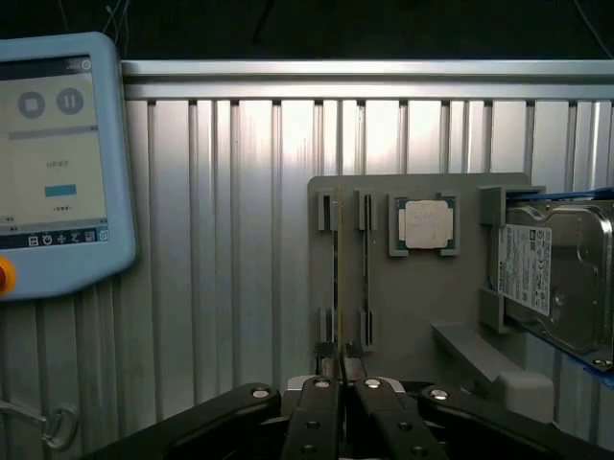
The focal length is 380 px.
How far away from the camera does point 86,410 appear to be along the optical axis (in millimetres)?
381

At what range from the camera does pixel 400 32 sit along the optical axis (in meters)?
1.117

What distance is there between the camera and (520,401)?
225 mm

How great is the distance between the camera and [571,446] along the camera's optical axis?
0.254 ft

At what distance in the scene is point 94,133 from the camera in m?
0.331

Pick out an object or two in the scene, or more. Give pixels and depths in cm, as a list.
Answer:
- holder (423, 307): 35.9 cm
- ram (338, 279): 35.7 cm
- blue-rimmed teach pendant (58, 162): 33.3 cm

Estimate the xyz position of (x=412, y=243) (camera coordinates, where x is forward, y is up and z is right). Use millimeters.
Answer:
(343, -8, 96)

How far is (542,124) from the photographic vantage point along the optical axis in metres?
0.354

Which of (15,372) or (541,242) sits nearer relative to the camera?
(541,242)

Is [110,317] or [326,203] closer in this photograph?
[326,203]

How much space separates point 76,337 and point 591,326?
0.431 m

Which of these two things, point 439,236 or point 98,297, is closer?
point 439,236

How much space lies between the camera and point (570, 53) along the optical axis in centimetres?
116.2

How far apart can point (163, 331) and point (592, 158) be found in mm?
448

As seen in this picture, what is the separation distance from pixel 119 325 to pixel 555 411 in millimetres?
445

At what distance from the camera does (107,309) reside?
1.222 ft

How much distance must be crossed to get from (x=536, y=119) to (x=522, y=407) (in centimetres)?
26.4

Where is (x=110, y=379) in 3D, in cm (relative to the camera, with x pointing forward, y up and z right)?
(37.8, -14.6, -19.7)
